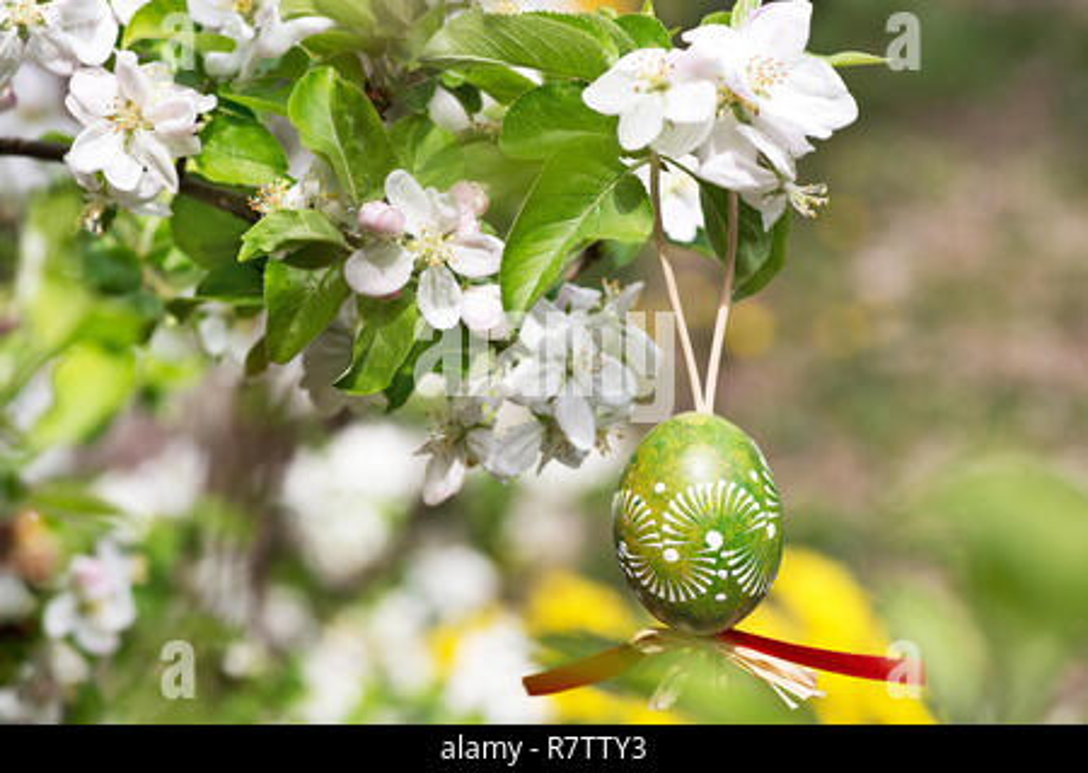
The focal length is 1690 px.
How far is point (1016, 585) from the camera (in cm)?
28.5
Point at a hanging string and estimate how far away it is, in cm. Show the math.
Location: (673, 288)
Endpoints: (651, 158), (702, 411)
Span in the image = sqrt((702 - 651)^2 + (411 - 158)^2) = 258 px
Real span ≈ 6.9 cm
Distance = focal length * real span / span in the image = 1690 * 6.9 / 258 = 45.2 cm
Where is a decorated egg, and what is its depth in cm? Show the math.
Location: (697, 522)
Endpoints: (692, 414), (704, 631)
Span in the image = sqrt((704 - 692)^2 + (631 - 414)^2) = 217 px
Real span ≈ 5.7 cm
Distance = focal length * real span / span in the image = 1690 * 5.7 / 217 = 44.4 cm
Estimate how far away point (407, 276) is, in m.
0.451
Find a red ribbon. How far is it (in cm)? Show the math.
Location: (731, 638)
Endpoints: (523, 682), (919, 663)
Span in the image = sqrt((919 - 523)^2 + (682 - 663)^2) = 396 px
Real span ≈ 10.7 cm
Distance = focal length * real span / span in the image = 1690 * 10.7 / 396 = 45.7 cm
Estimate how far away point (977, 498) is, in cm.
28.2
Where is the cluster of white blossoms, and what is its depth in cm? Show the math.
Location: (545, 392)
Endpoints: (424, 486), (634, 324)
Span in the image = sqrt((634 - 424)^2 + (486 - 324)^2) = 265 px
Real span ≈ 7.5 cm
Distance = focal length * real span / span in the image = 1690 * 7.5 / 265 = 47.8 cm
